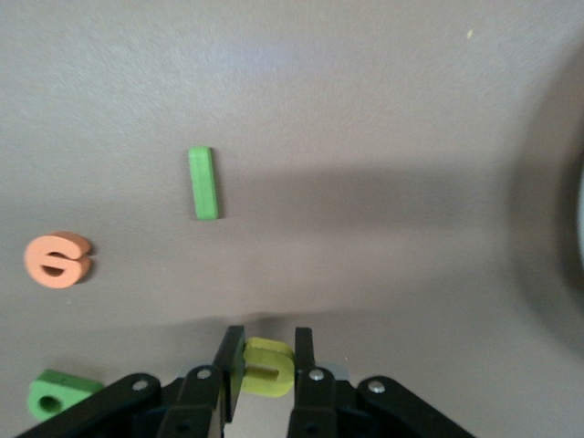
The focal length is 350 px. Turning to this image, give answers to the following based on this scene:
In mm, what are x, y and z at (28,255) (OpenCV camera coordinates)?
(-121, 16, 159)

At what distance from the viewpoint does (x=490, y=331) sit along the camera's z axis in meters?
0.177

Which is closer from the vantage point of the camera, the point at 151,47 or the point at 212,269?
the point at 151,47

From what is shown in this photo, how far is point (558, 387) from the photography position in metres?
0.184

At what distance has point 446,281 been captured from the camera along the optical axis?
17.1cm

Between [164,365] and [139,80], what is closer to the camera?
[139,80]

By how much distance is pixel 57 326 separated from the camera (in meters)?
0.176

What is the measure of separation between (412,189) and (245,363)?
0.108 metres

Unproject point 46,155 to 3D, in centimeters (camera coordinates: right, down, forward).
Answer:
(-11.2, -2.9, 15.7)

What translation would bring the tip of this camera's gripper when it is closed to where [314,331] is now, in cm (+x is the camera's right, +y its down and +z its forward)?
(2.1, -0.4, 1.3)

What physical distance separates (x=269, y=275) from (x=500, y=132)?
0.404 ft

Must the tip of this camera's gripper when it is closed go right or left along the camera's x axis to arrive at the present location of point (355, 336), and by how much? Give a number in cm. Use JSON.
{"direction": "right", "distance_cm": 4.2}

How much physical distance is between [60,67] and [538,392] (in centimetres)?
28.0

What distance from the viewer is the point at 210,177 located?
15.3cm

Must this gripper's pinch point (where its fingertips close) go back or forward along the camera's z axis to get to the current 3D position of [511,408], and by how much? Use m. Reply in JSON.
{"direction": "forward", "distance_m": 0.023}

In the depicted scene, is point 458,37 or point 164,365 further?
point 164,365

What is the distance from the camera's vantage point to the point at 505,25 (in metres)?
0.146

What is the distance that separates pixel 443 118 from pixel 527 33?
48 mm

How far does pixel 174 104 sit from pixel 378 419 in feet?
0.465

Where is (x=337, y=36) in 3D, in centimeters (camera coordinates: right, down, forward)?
(1.8, -7.7, 14.7)

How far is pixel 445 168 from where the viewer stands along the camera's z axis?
0.159 metres

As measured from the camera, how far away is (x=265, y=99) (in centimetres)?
15.3

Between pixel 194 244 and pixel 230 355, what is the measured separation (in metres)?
0.057

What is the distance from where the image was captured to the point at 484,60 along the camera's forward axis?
0.149 metres

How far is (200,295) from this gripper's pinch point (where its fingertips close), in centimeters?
4.3
